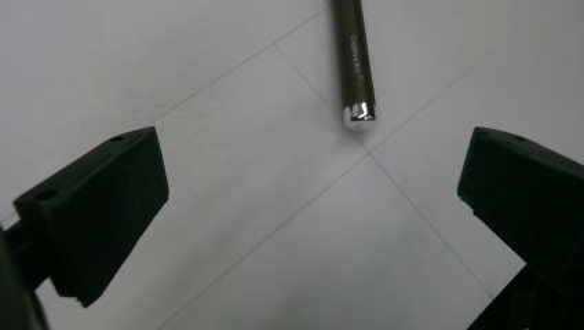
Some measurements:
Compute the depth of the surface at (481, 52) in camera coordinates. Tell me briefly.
Depth: 20.2 centimetres.

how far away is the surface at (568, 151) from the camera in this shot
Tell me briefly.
The camera is 19.1 centimetres from the surface at (568, 151).

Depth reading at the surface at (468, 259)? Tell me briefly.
Close to 17.2 centimetres.

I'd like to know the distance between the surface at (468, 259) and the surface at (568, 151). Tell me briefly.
About 10.0 centimetres, straight-line.

